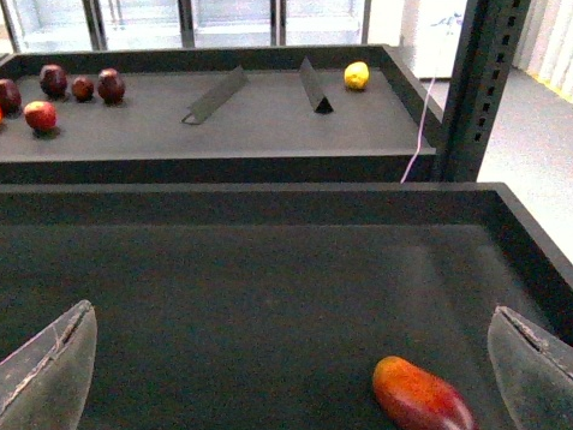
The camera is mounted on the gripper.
Can you tell me whether the dark post at pixel (481, 54) or the oblong orange-red fruit at pixel (423, 405) is closer to the camera?
The oblong orange-red fruit
Which of the surface at (303, 99) or the surface at (370, 288) is the shorter distance from the camera?
The surface at (370, 288)
Depth estimate for the surface at (216, 302), please. Give it in meters.
About 0.674 m
Check whether the surface at (411, 299) lies at a greater depth than the surface at (230, 233).
No
What's the distance to the surface at (52, 148) from the camera position, in meters?
About 1.058 m
What's the camera's distance to the surface at (10, 97), in meters?
About 1.215 m
